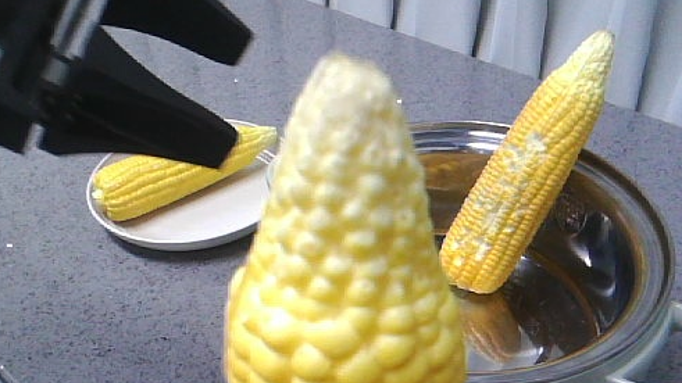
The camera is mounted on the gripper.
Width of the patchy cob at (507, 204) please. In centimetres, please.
4.5 centimetres
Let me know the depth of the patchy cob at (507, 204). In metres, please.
0.445 metres
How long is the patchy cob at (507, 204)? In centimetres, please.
18.1 centimetres
